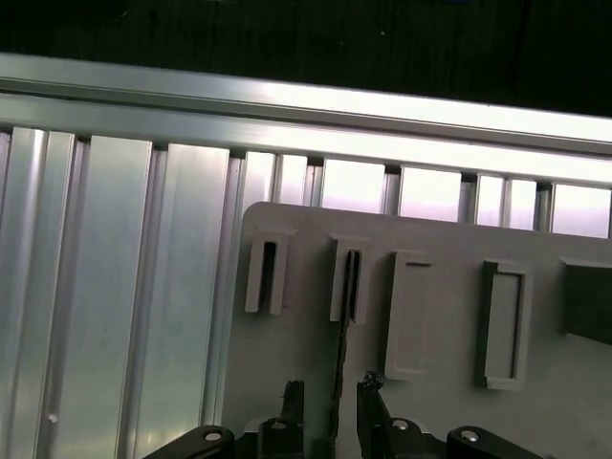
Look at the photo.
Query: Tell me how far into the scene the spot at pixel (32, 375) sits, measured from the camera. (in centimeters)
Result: 18.7
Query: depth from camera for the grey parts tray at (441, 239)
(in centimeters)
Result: 18.5
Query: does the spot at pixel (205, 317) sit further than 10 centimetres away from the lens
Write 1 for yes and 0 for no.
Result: 1
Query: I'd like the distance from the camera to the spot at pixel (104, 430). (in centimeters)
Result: 18.7
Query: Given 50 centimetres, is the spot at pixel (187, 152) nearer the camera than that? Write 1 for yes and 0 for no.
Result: 1
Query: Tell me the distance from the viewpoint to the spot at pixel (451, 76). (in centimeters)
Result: 101.7
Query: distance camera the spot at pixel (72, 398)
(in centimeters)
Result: 18.7
